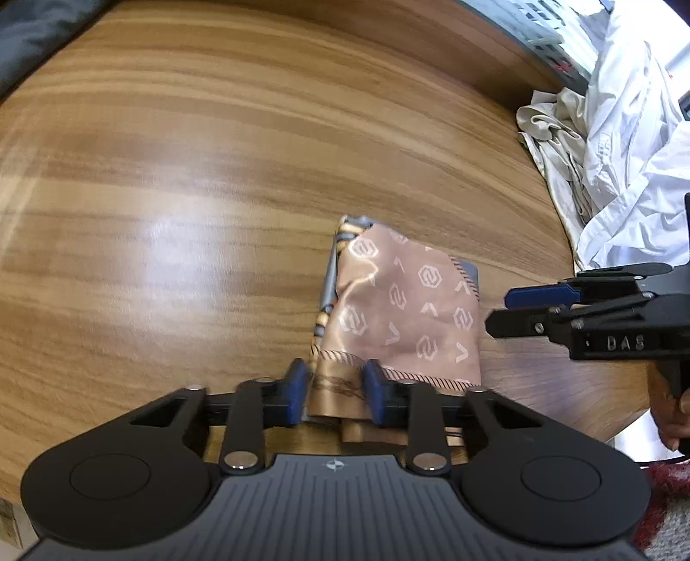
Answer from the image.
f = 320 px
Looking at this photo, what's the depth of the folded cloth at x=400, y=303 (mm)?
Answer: 186 millimeters
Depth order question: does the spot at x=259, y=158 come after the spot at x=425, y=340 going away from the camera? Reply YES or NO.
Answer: YES
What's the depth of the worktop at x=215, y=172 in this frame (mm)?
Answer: 204 millimeters
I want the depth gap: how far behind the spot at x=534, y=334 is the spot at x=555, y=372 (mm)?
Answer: 100 millimeters
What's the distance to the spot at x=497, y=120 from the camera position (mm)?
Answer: 441 millimeters
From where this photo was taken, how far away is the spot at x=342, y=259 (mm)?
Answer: 192 millimeters
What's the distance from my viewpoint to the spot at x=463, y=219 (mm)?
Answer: 286 millimeters
